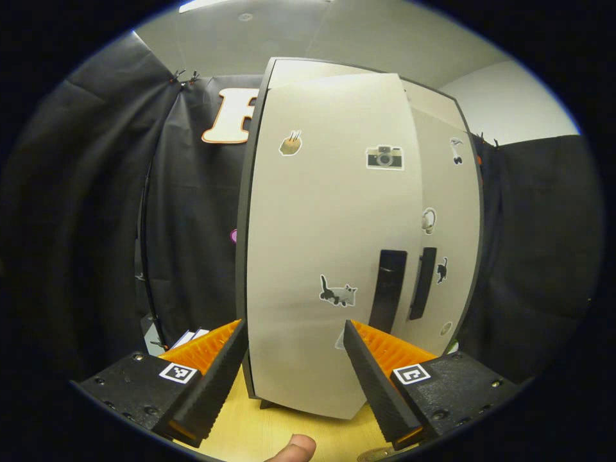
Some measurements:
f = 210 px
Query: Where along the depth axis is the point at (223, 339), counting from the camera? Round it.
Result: 0.11 metres
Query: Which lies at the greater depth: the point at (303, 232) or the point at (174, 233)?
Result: the point at (174, 233)
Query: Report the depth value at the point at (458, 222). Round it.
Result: 0.31 metres
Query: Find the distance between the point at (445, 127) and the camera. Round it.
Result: 0.31 metres
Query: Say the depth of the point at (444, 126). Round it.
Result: 0.31 metres
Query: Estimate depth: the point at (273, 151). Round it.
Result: 0.30 metres
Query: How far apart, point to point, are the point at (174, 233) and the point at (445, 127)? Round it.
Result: 0.85 metres
